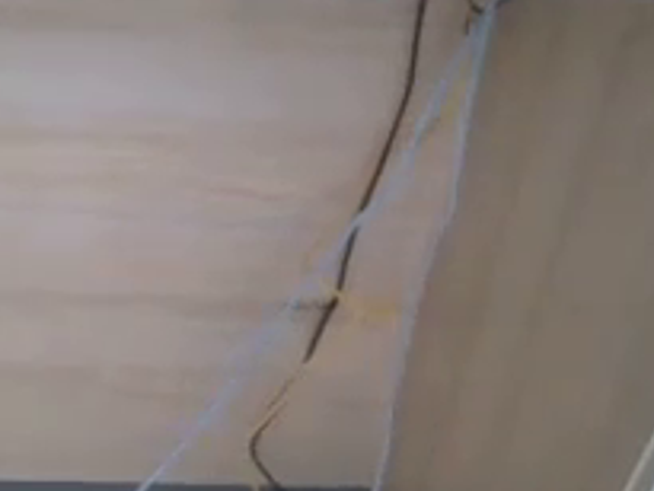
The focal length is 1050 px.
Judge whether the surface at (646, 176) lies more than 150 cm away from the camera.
no
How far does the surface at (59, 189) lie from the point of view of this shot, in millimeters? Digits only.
1053
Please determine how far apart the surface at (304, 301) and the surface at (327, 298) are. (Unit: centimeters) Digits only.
2.5
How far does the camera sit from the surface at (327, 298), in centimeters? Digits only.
116.9
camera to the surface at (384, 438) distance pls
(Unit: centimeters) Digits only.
131.1
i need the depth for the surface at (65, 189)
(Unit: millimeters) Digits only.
1054
